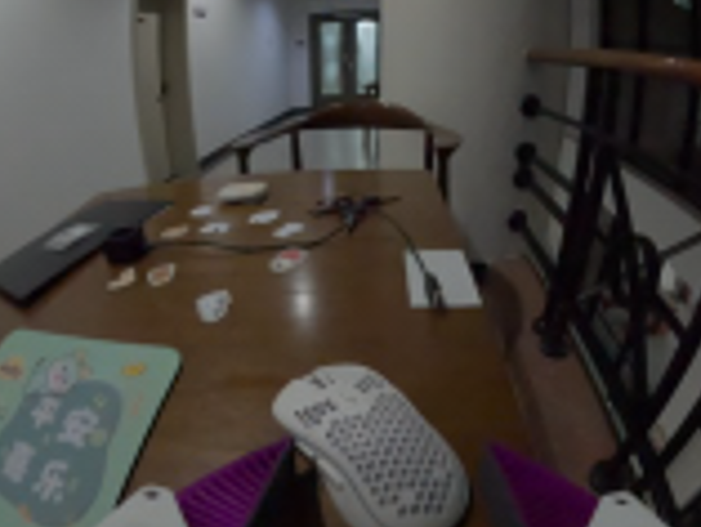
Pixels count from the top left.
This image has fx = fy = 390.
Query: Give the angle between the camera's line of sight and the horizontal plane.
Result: roughly 29 deg
